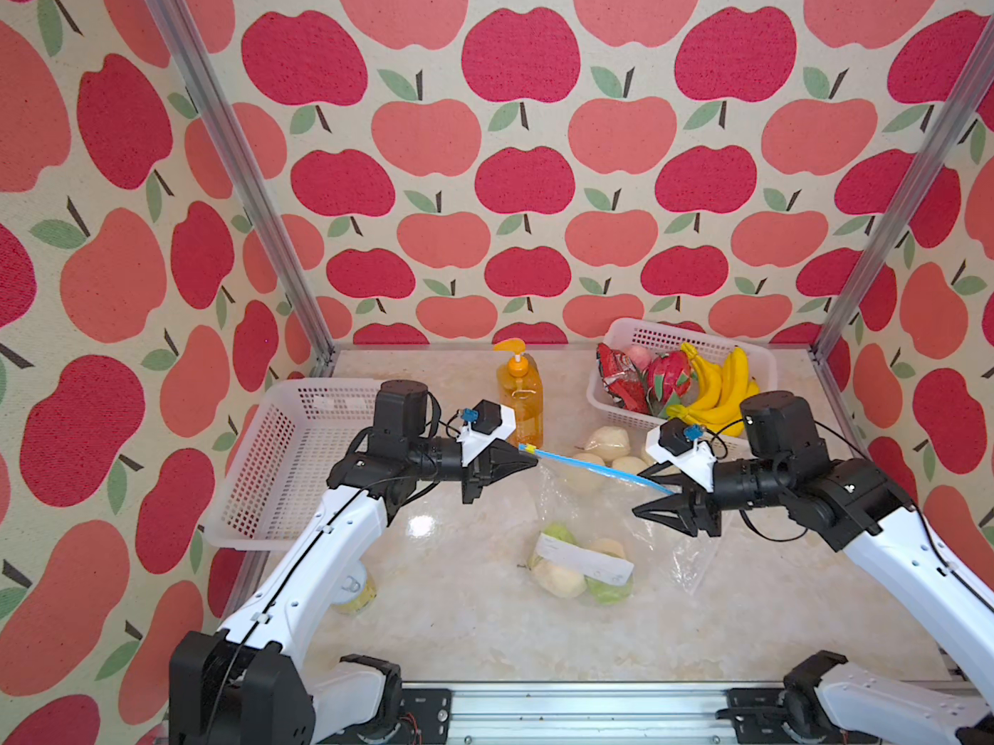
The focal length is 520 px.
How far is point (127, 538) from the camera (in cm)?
68.3
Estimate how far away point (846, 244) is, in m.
1.064
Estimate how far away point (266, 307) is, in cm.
103.3
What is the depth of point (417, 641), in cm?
83.0
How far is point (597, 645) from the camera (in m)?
0.822
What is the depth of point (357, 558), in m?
0.530
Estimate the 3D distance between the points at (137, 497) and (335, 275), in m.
0.584
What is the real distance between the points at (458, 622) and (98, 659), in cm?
45.9
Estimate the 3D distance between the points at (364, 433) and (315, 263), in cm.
62.9
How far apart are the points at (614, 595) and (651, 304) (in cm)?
67.3
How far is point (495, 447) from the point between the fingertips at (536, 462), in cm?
6.8
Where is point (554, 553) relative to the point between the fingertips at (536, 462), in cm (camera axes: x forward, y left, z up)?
2.1, -2.5, -13.2
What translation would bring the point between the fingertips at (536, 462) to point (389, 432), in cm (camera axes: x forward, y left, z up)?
-9.9, 17.2, 4.7
